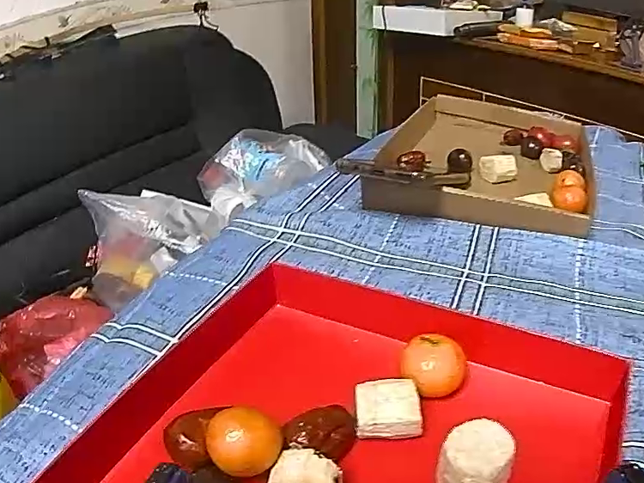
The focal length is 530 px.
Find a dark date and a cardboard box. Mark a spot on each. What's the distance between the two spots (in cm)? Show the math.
Dark date: at (326, 432), depth ≈ 24.3 cm
Cardboard box: at (446, 122), depth ≈ 67.7 cm
Gap across the image ≈ 33.3 cm
Depth gap = 67.7 − 24.3 = 43.4 cm
Total distance = √(gap across the image² + depth gap²) = √(33.3² + 43.4²) = 54.7 cm
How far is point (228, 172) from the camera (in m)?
0.973
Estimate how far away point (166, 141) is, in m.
1.059
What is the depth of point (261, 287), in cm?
33.3
